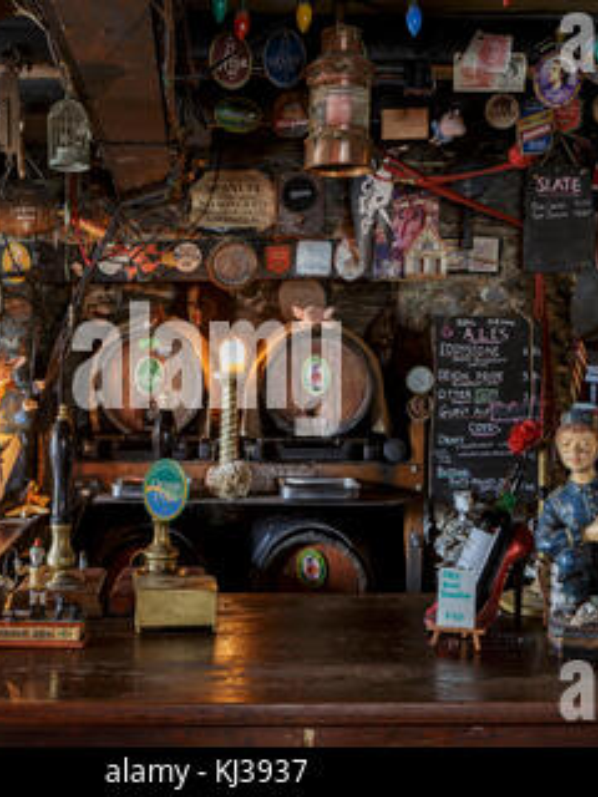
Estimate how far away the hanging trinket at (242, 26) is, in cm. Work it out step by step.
Endpoints: (241, 8), (241, 40)
True span ≈ 12.5 cm
Span in the image = 40 - 8 = 32 px
Focal length ≈ 860 px
Distance from the camera = focal length · true span / span in the image = 860 · 12.5 / 32 = 335.9 cm
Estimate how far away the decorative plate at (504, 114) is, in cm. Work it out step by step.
Endpoints: (483, 112), (520, 112)
True span ≈ 18.6 cm
Span in the image = 520 - 483 = 37 px
Distance from the camera = focal length · true span / span in the image = 860 · 18.6 / 37 = 432.3 cm
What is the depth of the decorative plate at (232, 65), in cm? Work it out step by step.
Endpoints: (229, 32), (229, 90)
True span ≈ 24.6 cm
Span in the image = 90 - 32 = 58 px
Distance from the camera = focal length · true span / span in the image = 860 · 24.6 / 58 = 364.8 cm
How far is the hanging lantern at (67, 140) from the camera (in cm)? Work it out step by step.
Endpoints: (69, 97), (69, 173)
True span ≈ 25.5 cm
Span in the image = 173 - 97 = 76 px
Distance from the camera = focal length · true span / span in the image = 860 · 25.5 / 76 = 288.6 cm
